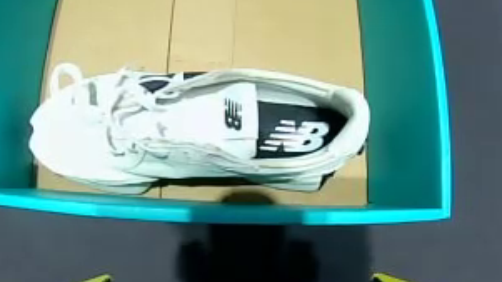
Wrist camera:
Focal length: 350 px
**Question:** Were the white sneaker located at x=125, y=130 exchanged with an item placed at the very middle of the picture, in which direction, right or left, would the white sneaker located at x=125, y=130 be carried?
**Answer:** Right.

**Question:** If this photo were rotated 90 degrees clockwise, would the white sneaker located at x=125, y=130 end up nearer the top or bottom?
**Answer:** Top.

